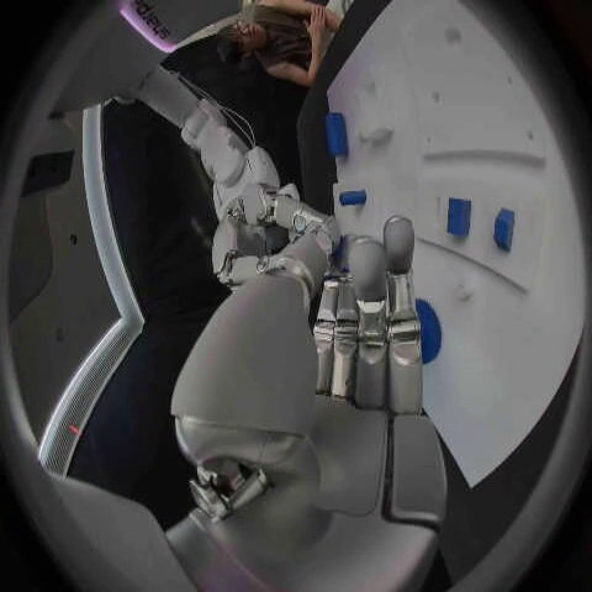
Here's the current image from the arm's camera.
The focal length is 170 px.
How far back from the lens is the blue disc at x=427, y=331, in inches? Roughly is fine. about 5 inches
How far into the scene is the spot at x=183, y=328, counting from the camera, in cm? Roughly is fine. about 130 centimetres
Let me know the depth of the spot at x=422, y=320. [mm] about 143 millimetres
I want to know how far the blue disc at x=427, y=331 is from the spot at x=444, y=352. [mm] about 28 millimetres
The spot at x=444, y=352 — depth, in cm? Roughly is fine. about 13 centimetres
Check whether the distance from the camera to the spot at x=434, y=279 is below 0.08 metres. nope
